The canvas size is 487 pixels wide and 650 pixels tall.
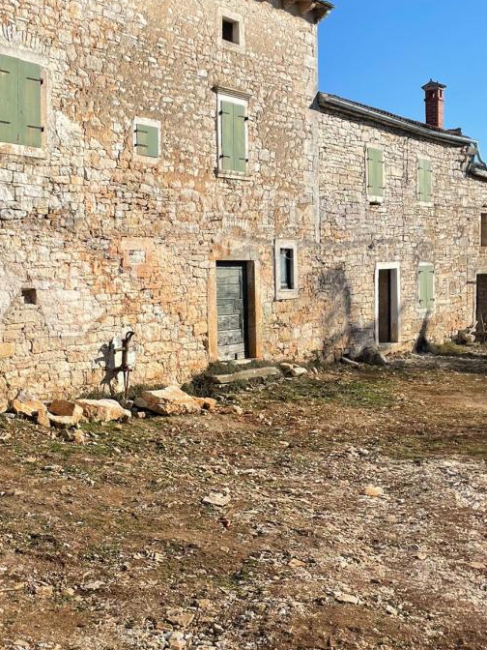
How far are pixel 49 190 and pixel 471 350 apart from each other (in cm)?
1353

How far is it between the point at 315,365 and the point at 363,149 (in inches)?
198

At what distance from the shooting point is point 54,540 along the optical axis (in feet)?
18.1

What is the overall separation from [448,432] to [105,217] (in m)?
5.45

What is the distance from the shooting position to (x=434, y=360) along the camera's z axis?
1772 cm

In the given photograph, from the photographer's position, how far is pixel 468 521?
6778 mm

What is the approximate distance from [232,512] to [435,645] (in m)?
2.39

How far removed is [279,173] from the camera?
1375 cm

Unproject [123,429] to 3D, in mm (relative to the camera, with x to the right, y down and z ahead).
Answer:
(-1460, 1252, 9053)

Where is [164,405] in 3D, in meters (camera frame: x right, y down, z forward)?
(-1.06, 1.06, 9.98)

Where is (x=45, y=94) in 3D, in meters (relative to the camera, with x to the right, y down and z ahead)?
(-2.53, -2.95, 9.13)

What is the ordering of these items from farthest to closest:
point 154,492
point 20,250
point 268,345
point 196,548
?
point 268,345 → point 20,250 → point 154,492 → point 196,548

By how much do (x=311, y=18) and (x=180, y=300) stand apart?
682 centimetres

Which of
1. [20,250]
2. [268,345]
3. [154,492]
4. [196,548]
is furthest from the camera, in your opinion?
[268,345]

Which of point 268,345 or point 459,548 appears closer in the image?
point 459,548

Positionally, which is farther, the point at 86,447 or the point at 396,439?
the point at 396,439

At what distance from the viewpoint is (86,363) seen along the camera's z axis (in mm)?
9962

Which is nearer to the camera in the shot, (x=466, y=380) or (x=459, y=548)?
(x=459, y=548)

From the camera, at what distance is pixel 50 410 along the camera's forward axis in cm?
895

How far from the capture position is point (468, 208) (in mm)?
21407

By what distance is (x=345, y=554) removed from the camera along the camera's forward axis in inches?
230

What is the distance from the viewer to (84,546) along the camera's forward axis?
5480mm

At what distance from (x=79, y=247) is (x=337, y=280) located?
23.6 feet
